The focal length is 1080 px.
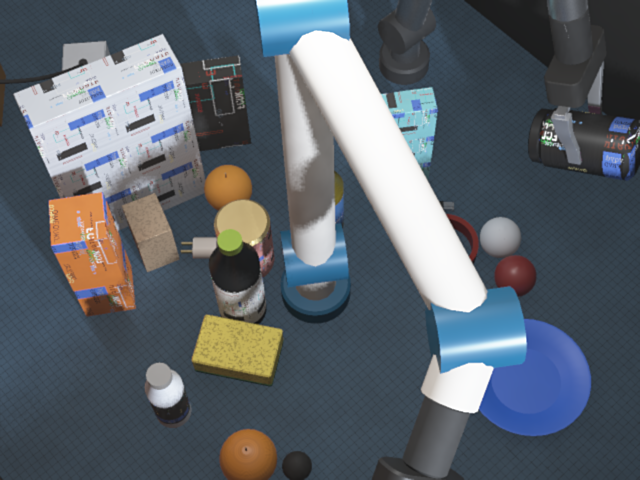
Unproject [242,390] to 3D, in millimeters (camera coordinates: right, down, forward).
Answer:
(-102, 199, 1419)

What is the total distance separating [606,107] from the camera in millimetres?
1608

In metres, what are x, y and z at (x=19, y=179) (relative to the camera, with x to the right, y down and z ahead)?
(-0.442, -0.089, 1.583)

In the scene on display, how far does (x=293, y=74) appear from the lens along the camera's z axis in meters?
1.016

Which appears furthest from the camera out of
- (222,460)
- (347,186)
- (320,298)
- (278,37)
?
(347,186)

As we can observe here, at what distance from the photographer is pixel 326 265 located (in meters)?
1.354

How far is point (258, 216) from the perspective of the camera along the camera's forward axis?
141.8 centimetres

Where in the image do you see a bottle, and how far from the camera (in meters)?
[167, 396], 1.310 meters

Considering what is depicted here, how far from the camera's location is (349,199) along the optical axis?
1556mm

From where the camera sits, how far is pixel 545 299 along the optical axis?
1474mm

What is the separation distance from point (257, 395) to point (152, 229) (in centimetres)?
26.2

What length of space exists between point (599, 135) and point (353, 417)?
1.576 feet

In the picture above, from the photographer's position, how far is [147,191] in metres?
1.492

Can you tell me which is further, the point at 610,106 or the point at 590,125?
the point at 610,106

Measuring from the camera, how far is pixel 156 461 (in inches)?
54.15

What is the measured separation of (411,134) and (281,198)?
22.4 cm

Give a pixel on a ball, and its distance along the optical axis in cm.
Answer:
(500, 237), 146.0 cm

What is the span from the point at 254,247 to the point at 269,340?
0.124 m

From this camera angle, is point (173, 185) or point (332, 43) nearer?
point (332, 43)
